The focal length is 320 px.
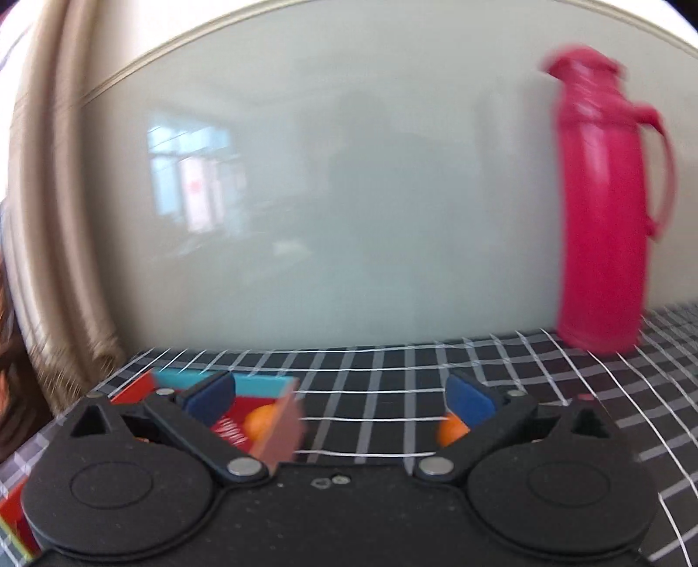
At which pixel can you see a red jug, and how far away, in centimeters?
[604, 210], 27.0 centimeters

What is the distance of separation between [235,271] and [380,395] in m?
0.292

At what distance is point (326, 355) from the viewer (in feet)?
1.459

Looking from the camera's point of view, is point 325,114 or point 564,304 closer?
point 564,304

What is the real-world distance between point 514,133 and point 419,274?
250mm

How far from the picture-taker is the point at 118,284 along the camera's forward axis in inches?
20.95

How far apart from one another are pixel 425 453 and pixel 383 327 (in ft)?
0.791

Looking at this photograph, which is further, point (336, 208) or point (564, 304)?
point (336, 208)

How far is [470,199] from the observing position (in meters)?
0.401

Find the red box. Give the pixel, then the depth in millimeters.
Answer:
(231,430), 289 millimeters

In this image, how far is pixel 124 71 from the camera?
0.407m

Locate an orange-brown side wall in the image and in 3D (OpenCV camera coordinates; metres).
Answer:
(284,430), at (-0.047, 0.109, 0.244)

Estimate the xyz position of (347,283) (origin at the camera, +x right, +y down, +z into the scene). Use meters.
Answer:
(0.008, -0.018, 0.460)

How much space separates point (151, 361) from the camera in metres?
0.466

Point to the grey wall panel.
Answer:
[349, 196]

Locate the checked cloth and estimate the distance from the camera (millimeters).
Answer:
(393, 393), 337 millimeters

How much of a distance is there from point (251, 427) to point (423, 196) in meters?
0.347

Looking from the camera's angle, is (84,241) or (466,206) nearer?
(466,206)

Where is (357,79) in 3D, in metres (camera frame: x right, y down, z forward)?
(0.022, -0.302, 0.378)

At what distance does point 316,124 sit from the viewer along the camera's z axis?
0.406 meters

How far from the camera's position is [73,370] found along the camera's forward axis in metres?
0.457

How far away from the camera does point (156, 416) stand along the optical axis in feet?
0.227
